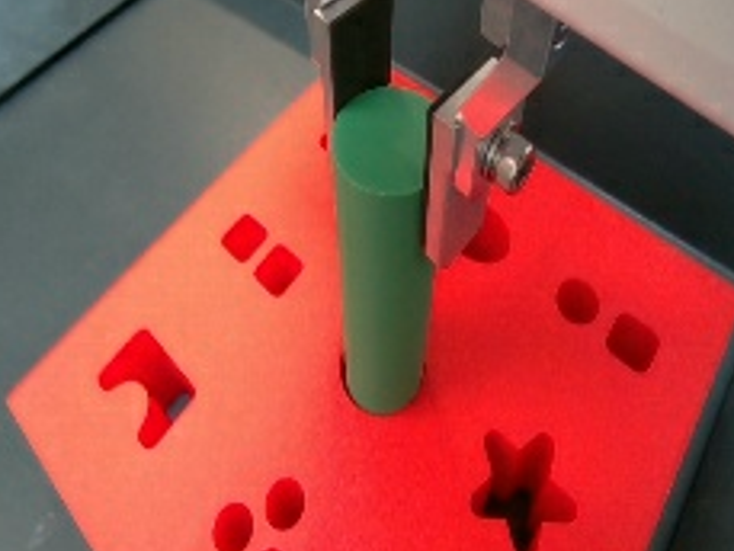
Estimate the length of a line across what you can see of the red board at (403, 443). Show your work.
Physical size ≈ 24.4 cm
Endpoints: (88, 317), (648, 541)
Size in the image = √((648 - 88)² + (541 - 317)²) = 603 px
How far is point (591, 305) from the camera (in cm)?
22.3
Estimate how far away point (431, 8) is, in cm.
32.9
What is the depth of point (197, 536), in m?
0.185
